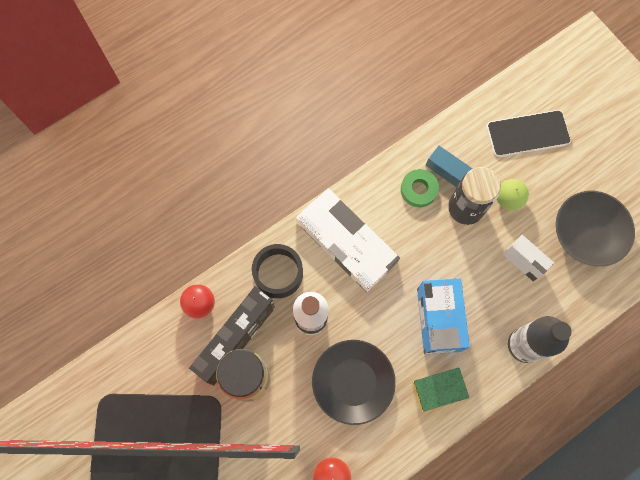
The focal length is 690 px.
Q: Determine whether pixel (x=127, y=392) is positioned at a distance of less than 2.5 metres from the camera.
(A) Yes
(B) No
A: A
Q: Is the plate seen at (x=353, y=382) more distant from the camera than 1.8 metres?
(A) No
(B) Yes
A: A
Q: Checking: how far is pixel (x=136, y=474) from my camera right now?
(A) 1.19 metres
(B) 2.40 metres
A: A
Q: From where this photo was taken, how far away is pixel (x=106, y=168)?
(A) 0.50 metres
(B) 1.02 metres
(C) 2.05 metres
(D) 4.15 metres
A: C
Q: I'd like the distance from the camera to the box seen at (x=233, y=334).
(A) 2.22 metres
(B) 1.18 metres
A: B
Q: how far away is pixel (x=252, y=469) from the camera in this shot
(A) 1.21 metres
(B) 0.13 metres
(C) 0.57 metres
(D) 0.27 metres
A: A
